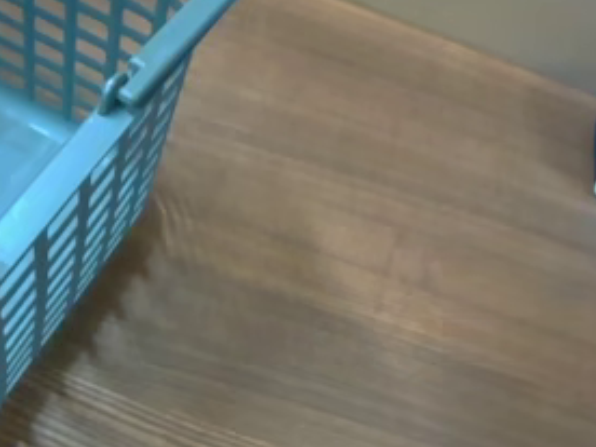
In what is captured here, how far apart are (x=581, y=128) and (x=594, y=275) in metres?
0.191

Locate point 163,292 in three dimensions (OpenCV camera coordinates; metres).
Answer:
(-0.106, 0.054, 0.558)

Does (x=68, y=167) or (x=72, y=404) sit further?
(x=72, y=404)

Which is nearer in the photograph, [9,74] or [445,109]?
[9,74]

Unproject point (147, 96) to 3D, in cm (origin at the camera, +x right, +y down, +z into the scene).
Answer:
(-6.5, -5.5, 30.3)

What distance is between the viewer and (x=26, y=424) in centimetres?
48.5

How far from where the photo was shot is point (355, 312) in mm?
589

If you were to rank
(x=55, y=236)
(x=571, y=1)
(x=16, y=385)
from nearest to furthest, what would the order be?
(x=55, y=236), (x=16, y=385), (x=571, y=1)

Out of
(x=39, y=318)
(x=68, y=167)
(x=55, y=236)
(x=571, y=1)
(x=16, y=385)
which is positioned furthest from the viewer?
(x=571, y=1)

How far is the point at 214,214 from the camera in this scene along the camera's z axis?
0.607m

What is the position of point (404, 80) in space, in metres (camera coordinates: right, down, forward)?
(0.115, -0.154, 0.750)

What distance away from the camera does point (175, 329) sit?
545 millimetres

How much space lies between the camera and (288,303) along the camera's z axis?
578mm

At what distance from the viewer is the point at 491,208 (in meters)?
0.683

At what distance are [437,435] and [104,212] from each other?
0.316 meters

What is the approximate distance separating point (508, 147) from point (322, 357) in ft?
1.063

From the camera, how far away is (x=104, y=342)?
0.526 metres

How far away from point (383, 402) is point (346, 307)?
0.083 metres

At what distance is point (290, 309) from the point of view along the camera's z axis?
575 millimetres

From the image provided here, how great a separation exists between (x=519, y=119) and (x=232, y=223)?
352 mm

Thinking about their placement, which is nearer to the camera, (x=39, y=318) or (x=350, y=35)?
(x=39, y=318)

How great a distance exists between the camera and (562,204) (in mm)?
708

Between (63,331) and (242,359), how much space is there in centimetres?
13.5
